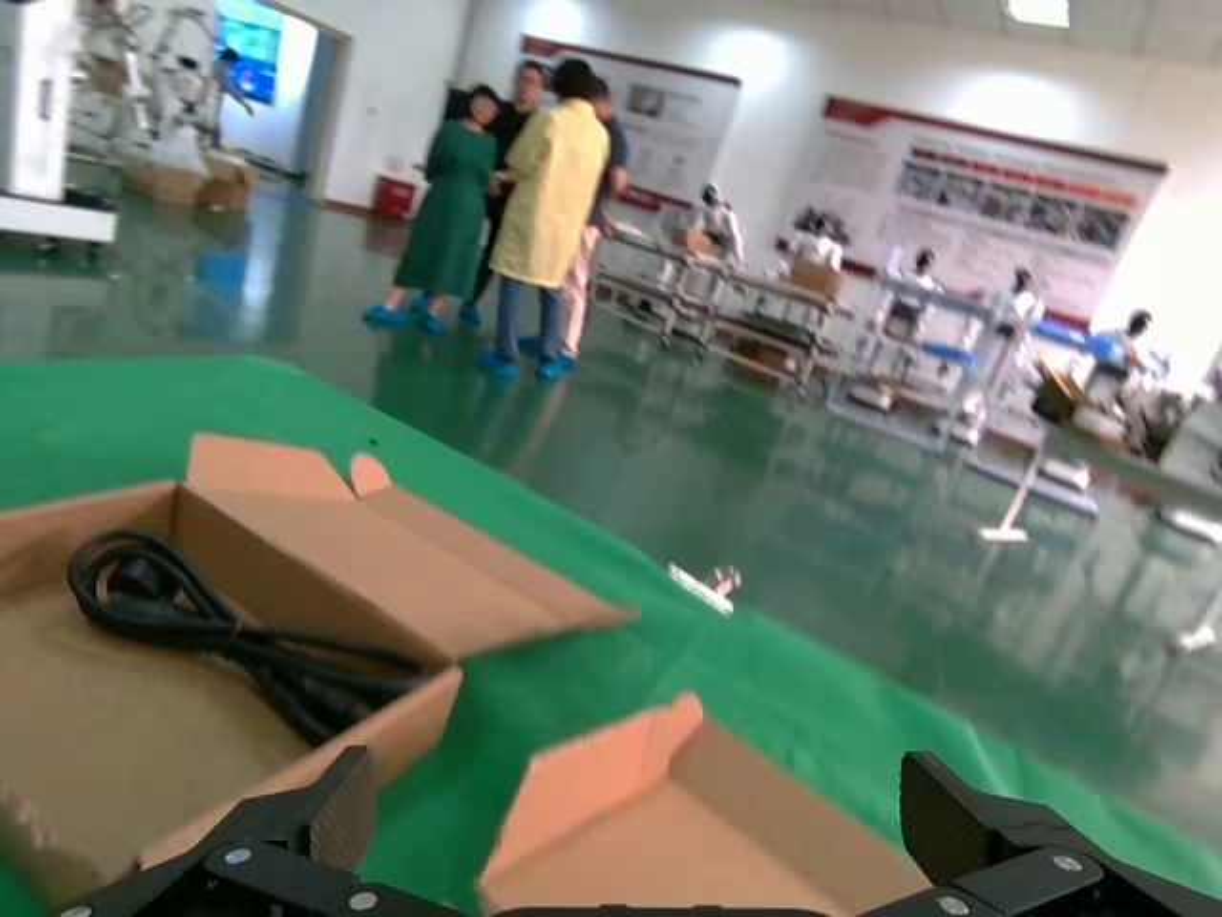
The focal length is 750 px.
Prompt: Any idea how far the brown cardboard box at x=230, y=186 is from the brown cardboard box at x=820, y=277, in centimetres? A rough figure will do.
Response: roughly 408 cm

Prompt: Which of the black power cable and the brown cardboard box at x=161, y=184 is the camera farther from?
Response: the brown cardboard box

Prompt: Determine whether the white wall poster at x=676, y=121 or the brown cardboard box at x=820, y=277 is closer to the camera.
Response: the brown cardboard box

